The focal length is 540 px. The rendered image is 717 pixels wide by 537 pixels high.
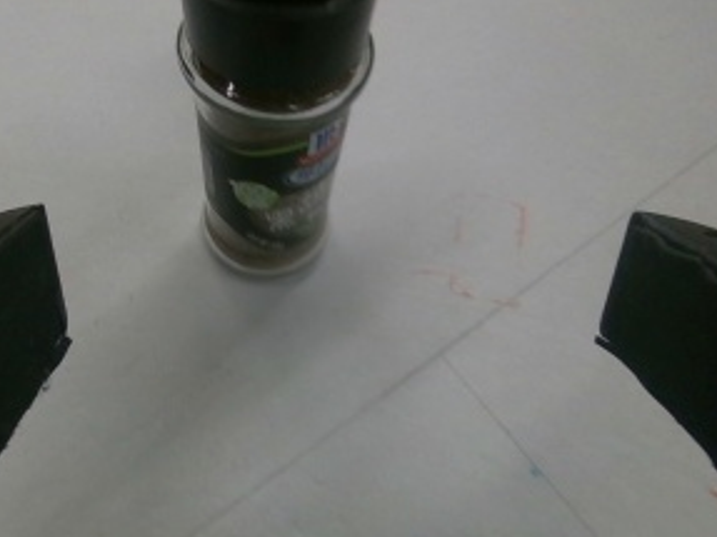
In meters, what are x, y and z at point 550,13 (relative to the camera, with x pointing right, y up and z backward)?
(0.088, 0.118, -0.262)

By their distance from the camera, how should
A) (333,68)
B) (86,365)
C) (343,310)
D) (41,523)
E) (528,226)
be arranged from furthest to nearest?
(528,226) → (343,310) → (86,365) → (41,523) → (333,68)

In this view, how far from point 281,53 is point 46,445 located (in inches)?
4.73

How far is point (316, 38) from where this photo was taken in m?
0.097

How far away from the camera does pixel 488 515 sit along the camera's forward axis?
0.152 metres

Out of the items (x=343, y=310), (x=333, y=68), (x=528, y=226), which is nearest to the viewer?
(x=333, y=68)

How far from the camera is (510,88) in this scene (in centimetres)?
23.4

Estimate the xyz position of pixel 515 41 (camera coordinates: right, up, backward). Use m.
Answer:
(0.068, 0.100, -0.249)

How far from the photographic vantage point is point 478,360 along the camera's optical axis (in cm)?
17.3

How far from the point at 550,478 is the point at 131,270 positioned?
0.461 feet

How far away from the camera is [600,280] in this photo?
19.5 centimetres

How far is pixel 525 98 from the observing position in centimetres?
23.2

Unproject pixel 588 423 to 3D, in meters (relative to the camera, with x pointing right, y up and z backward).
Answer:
(0.068, -0.047, -0.170)

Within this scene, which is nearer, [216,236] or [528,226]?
[216,236]

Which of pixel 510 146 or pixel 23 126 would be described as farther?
pixel 510 146

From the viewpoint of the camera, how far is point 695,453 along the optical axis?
0.562 ft

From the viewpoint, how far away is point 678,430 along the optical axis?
174 mm

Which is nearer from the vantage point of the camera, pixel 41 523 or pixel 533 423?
pixel 41 523

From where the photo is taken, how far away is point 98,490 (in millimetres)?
136

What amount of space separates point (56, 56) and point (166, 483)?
0.170 meters

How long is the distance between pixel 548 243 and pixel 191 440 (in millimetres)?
137

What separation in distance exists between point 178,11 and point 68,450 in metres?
0.182

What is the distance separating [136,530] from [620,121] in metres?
0.231
